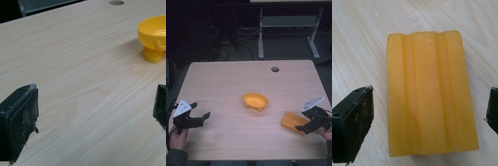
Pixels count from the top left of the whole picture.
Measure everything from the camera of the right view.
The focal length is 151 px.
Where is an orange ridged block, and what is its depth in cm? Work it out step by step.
Pixel: (429, 93)
Edge pixels: (426, 32), (433, 153)
Size in the image = sqrt((433 - 426)^2 + (153 - 32)^2) = 121 px
Real size ≈ 10.5 cm
Distance = focal length * real size / size in the image = 151 * 10.5 / 121 = 13.1 cm
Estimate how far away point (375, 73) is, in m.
0.16
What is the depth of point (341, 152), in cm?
6.6
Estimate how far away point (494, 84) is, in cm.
16.0
